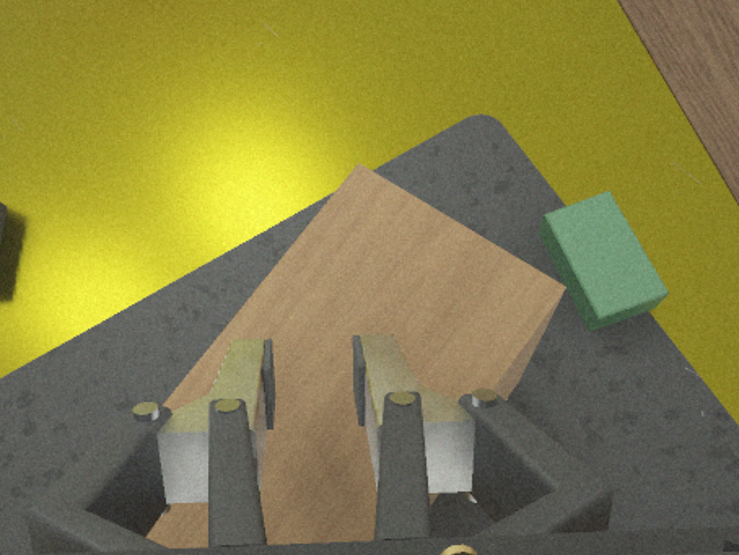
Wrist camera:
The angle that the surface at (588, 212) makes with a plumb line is 90°.
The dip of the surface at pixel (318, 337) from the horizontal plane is 0°.
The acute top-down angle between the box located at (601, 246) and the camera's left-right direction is 70°.
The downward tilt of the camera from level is 69°.
